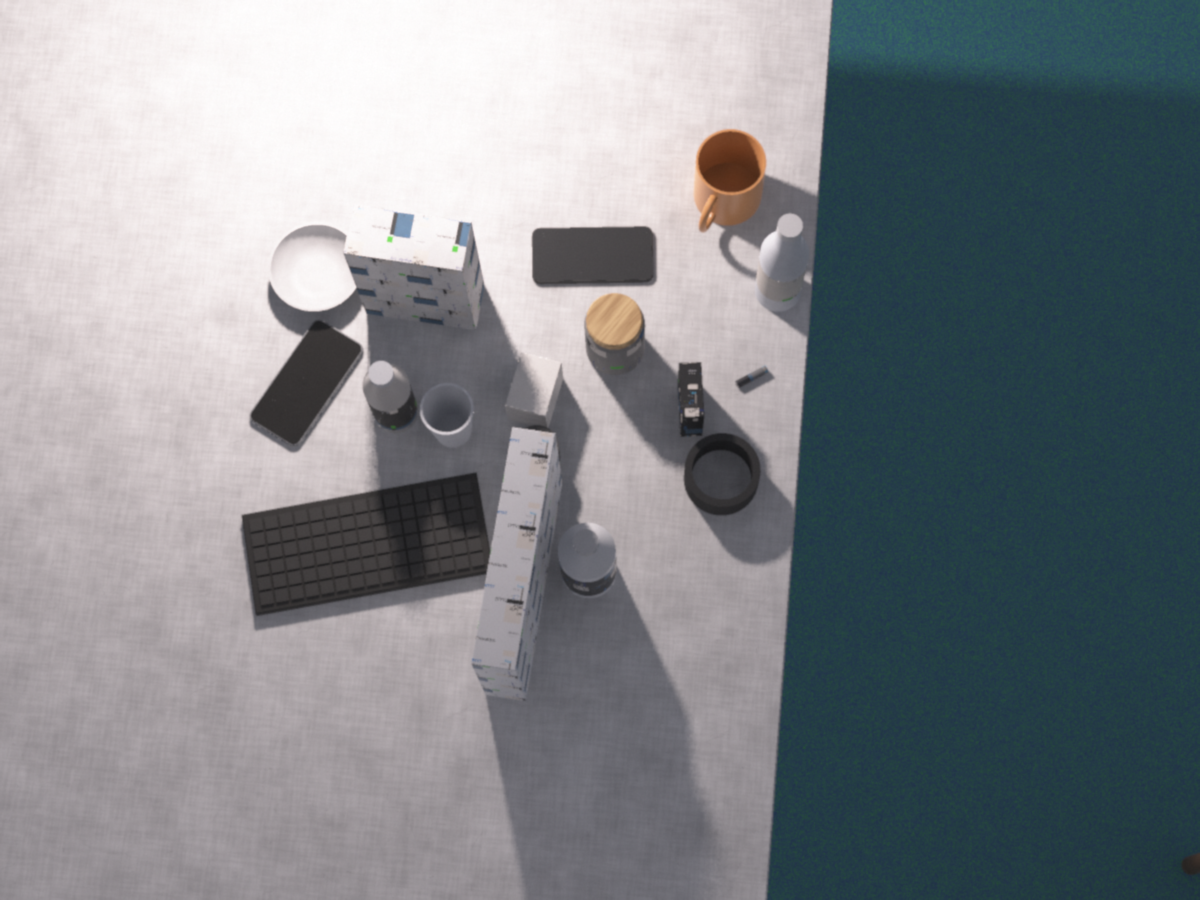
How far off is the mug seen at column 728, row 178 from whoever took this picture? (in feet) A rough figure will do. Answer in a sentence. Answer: The camera is 9ft from the mug seen at column 728, row 178.
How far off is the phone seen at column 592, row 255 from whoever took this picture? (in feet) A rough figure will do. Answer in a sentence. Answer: The camera is 9ft from the phone seen at column 592, row 255.
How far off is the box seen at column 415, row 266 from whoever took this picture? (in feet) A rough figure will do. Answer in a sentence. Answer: The camera is 8ft from the box seen at column 415, row 266.
